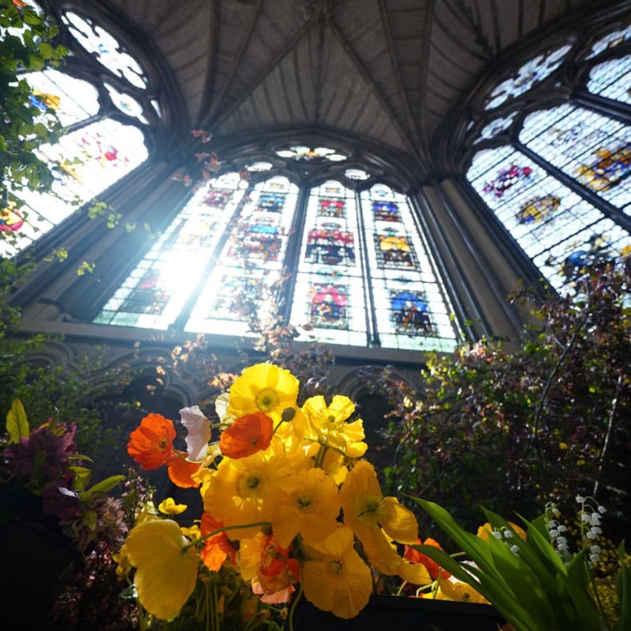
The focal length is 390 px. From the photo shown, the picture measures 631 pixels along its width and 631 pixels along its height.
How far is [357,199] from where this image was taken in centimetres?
898

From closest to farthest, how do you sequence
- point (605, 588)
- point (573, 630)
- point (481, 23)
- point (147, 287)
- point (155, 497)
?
point (573, 630) < point (605, 588) < point (155, 497) < point (147, 287) < point (481, 23)

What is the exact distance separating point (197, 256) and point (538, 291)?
16.0 feet

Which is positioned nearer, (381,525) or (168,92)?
(381,525)

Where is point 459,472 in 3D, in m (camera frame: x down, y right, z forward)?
(0.93, 0.85, 2.32)

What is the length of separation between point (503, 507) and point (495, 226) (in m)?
5.47

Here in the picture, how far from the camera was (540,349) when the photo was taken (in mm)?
2336

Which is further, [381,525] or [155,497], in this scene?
[155,497]

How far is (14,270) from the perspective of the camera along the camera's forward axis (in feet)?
8.20

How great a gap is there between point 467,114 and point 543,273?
6.07 m

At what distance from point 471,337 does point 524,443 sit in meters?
2.84

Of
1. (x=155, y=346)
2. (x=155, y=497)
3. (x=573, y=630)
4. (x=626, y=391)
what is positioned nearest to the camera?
(x=573, y=630)

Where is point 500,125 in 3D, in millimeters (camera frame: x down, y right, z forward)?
(-4438, 4315, 9148)

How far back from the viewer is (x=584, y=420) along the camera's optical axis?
2.01m

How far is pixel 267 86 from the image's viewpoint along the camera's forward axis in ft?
34.8

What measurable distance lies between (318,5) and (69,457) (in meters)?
11.6

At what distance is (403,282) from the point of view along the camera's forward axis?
20.2 feet

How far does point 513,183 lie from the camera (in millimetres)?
7465

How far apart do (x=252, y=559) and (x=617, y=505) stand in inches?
77.8

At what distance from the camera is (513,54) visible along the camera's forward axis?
955 centimetres

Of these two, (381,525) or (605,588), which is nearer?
(381,525)

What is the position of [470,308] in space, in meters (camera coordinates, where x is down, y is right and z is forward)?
(-0.10, 2.09, 5.29)

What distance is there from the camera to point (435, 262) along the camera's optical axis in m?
6.41
